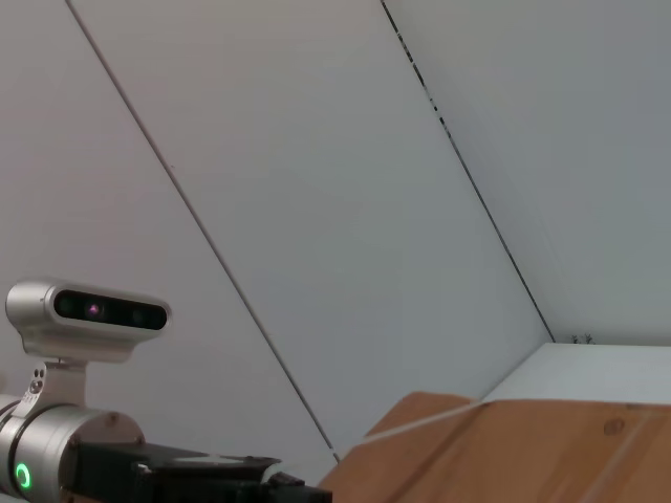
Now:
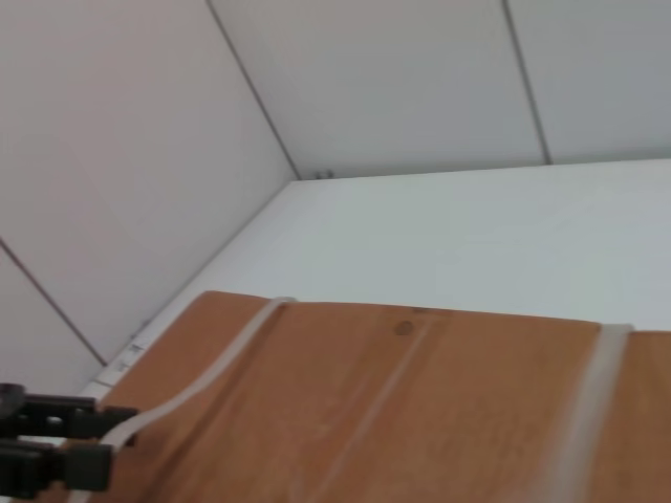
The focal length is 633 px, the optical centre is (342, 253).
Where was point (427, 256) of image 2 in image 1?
out of view
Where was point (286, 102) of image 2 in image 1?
[544, 267]
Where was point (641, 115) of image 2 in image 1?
out of view
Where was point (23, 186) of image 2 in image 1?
[316, 338]
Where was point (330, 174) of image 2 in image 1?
[588, 339]
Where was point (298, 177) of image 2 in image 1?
[553, 340]
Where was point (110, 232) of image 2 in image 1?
[379, 382]
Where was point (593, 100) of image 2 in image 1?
out of view
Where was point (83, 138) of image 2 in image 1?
[364, 299]
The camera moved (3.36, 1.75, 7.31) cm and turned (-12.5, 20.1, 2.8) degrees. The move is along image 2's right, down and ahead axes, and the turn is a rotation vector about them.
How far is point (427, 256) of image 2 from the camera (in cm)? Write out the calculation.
In image 1: out of view, so can't triangulate
Depth by eye: about 67.0 cm
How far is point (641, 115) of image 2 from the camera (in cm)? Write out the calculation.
In image 1: out of view, so can't triangulate
Depth by eye: about 62.6 cm
